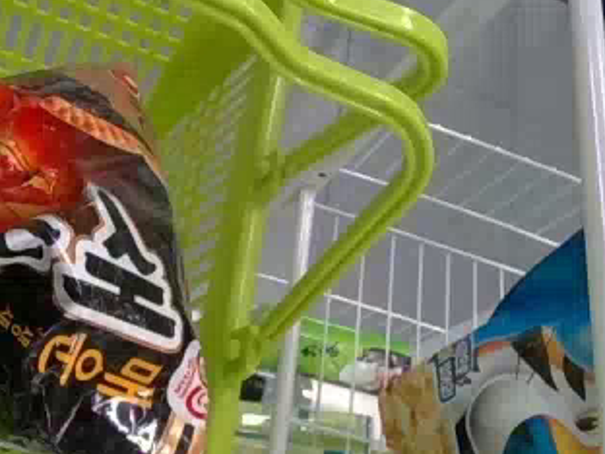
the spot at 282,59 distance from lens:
0.193 metres.
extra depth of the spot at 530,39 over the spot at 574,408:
1.480 metres.
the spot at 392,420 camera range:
0.501 metres.
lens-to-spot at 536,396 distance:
0.425 metres.
